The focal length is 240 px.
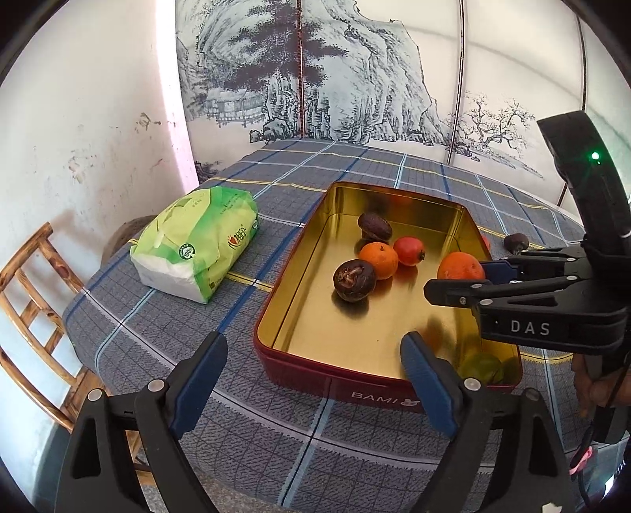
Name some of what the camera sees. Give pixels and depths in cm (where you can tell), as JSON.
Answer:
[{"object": "red tin", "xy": [367, 389], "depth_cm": 12.0}, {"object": "wooden chair", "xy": [60, 264]}, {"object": "green tissue pack", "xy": [195, 243], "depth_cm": 20.4}]

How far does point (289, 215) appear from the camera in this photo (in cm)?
32.1

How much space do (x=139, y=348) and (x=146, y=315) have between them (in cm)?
3.9

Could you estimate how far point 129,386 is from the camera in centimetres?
14.0

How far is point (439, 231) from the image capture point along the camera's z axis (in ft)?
0.947

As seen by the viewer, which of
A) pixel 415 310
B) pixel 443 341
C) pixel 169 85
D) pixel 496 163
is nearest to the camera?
pixel 443 341

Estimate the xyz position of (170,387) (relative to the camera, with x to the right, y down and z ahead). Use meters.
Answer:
(-0.048, 0.040, 0.064)

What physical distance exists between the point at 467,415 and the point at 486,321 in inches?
2.21

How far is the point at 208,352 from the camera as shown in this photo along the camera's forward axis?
8.6 cm

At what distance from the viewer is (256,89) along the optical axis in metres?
0.629

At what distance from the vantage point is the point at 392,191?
278mm

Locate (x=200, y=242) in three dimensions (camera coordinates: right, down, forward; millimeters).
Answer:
(-105, -23, 206)

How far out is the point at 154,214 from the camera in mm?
826

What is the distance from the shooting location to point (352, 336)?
18.5 cm

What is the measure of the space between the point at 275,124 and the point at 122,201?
624 mm

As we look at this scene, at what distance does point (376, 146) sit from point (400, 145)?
0.079 metres

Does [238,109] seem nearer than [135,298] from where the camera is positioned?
No

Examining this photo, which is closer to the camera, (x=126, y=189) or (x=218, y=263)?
(x=218, y=263)
